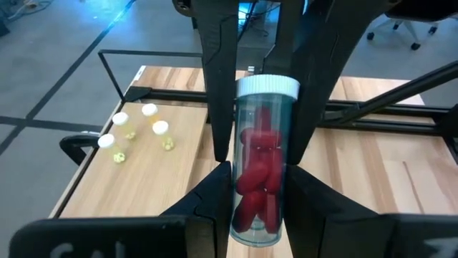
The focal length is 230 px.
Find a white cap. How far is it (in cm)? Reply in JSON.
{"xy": [261, 83], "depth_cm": 8.3}
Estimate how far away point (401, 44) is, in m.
2.122
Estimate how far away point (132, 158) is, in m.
0.438
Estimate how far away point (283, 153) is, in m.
0.089
